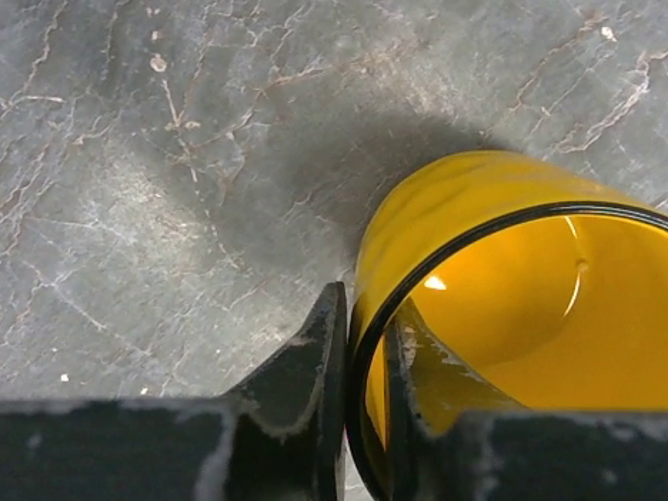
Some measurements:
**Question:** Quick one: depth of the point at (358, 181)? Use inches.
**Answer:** Roughly 7.2 inches

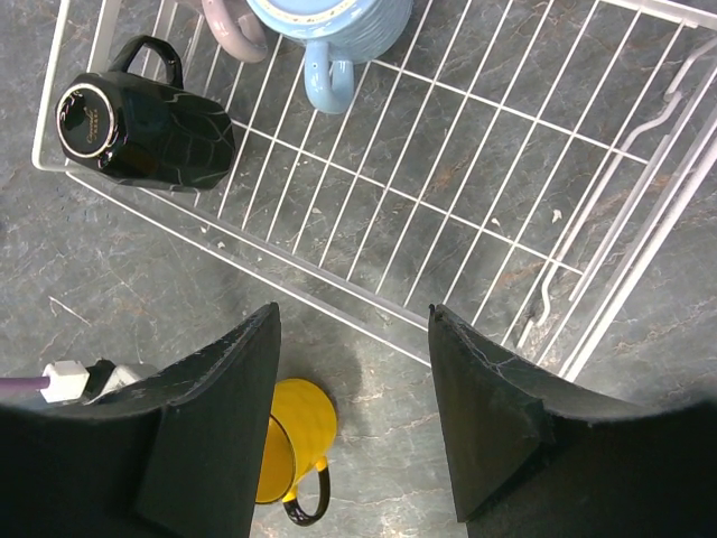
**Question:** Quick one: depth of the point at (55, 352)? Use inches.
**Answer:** Roughly 21.2 inches

